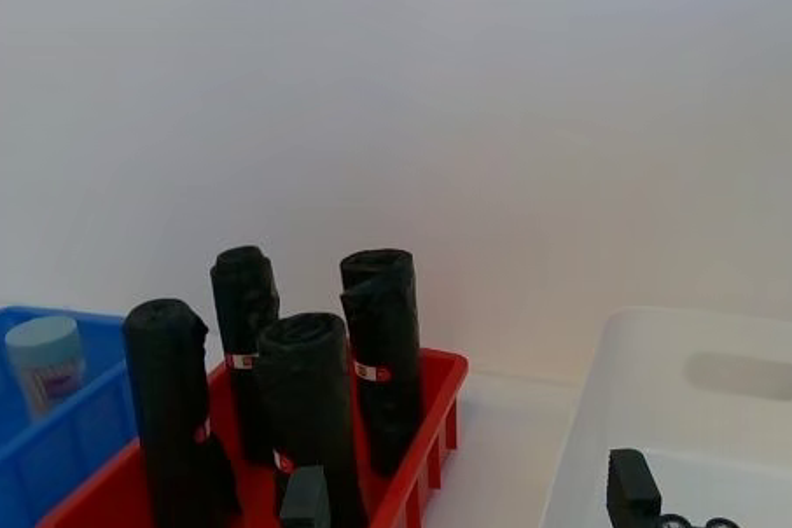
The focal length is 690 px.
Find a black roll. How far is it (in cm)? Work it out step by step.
Position in the image: (193, 490)
Edge pixels: (140, 434), (207, 423)
Size in pixels = sqrt((207 - 140)**2 + (434 - 423)**2) = 68 px
True size ~ 3.6 cm
Distance = focal length * true size / size in pixels = 690 * 3.6 / 68 = 36.5 cm
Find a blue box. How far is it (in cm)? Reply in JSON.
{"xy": [18, 465], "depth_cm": 42.1}
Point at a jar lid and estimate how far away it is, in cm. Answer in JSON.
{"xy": [44, 341], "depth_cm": 51.1}
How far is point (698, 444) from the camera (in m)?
0.498
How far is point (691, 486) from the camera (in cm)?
47.3
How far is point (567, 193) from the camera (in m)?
0.545
